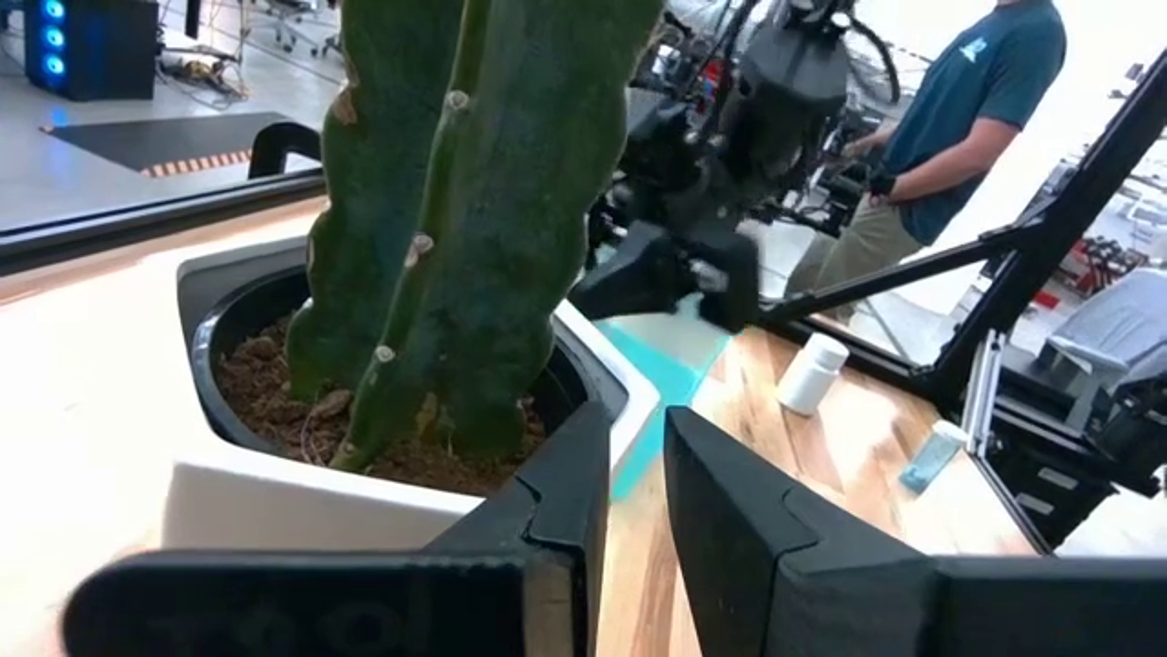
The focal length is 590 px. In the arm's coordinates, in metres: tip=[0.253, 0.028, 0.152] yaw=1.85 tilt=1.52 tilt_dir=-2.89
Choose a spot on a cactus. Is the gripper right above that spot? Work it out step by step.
Cactus: pixel (444, 265)
Going straight down, the gripper lands: below the picture
Offset right in the picture ≈ -0.048 m
Offset up in the picture ≈ 0.040 m
Picture right, in the arm's axes = (cos(yaw), sin(yaw)) = (cos(1.85), sin(1.85)) = (-0.276, 0.961)
Picture up, in the arm's axes = (-sin(yaw), cos(yaw)) = (-0.961, -0.276)
Move = offset right * picture right + offset up * picture up = -0.048 * (-0.276, 0.961) + 0.040 * (-0.961, -0.276) = (-0.025, -0.057) m
Target = tip + move = (0.253, 0.028) + (-0.025, -0.057) = (0.228, -0.029) m
Distance to move = sqrt((-0.025)^2 + (-0.057)^2) = 0.062 m
Lined up (within 0.02 m)? 0.062 >= 0.02, so no
